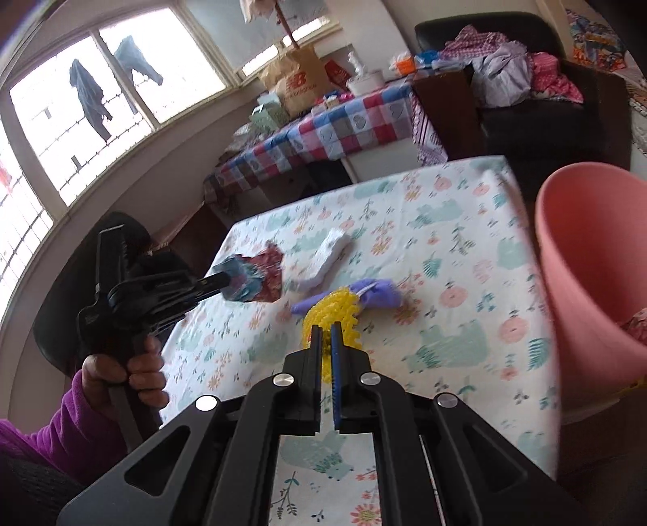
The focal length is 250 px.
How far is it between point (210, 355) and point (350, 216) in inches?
10.87

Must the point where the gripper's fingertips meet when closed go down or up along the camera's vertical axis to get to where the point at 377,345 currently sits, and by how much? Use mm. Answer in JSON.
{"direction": "down", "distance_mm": 30}

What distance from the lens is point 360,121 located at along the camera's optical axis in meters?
0.837

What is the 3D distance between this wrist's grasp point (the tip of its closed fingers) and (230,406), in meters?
0.069

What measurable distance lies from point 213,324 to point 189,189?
4.394 ft

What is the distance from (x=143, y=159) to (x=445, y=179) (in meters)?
1.504

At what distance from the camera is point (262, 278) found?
276mm

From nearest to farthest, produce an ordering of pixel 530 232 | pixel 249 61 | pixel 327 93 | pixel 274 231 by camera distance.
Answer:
1. pixel 530 232
2. pixel 274 231
3. pixel 327 93
4. pixel 249 61

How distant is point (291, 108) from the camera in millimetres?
1191

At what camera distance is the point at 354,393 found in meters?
0.076

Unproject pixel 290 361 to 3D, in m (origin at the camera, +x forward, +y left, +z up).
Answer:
(0.094, 0.014, -0.038)

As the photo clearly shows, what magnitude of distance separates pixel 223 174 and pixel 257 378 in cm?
136.1

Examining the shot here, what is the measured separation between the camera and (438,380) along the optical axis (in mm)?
154

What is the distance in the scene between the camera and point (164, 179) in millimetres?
1188

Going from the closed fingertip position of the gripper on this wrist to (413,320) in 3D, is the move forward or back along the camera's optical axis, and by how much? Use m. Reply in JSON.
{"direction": "forward", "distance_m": 0.072}

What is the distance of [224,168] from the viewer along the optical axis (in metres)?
1.273

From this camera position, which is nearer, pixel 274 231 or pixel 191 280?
pixel 191 280

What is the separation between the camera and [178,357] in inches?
13.08

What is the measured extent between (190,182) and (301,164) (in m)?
0.776

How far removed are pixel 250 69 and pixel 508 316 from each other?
221.2 cm

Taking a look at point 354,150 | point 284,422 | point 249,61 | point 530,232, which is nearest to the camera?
point 284,422

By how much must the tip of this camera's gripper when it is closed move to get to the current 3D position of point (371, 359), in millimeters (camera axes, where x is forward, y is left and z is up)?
(65, -38, -40)

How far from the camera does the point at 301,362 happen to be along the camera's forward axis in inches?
3.67

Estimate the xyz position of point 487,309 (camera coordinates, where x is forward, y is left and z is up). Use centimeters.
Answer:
(16.7, -13.1, -3.4)

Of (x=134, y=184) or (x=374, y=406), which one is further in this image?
(x=134, y=184)

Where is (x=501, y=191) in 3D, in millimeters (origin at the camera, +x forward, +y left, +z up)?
(224, -204, 87)

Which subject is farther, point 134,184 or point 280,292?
point 134,184
